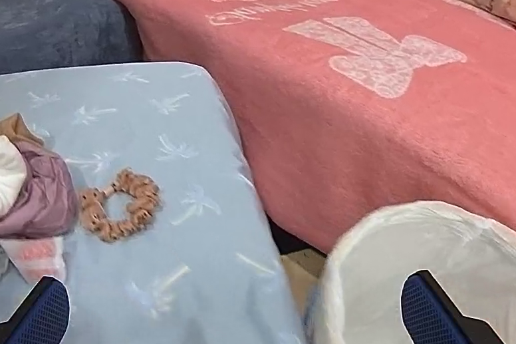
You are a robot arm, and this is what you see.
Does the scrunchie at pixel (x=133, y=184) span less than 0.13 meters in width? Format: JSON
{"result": true}
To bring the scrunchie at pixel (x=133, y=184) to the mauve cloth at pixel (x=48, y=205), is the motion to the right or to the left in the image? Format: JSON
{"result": "left"}
